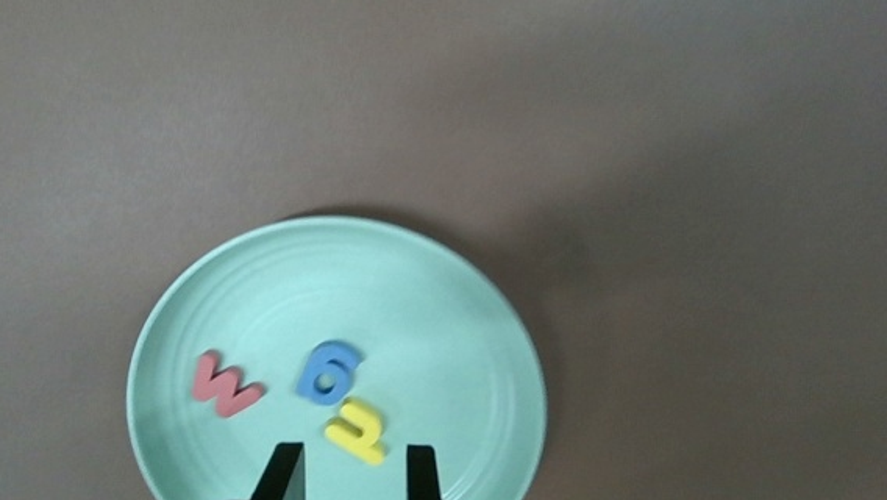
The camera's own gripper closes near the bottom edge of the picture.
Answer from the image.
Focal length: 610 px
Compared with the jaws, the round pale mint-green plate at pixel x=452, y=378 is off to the right.
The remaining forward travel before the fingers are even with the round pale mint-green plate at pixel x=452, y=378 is 14.1 cm.
